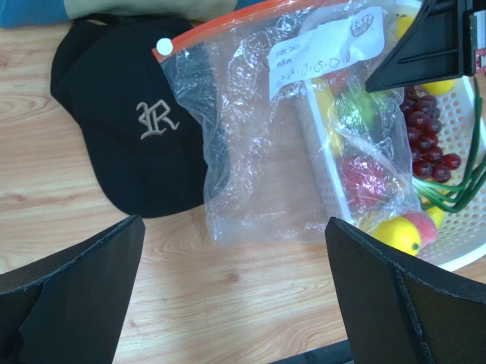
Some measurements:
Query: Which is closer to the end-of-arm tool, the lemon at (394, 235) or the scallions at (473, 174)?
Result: The lemon
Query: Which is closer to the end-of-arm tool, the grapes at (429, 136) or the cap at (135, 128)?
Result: The cap
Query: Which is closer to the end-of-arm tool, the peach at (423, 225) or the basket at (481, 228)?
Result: The peach
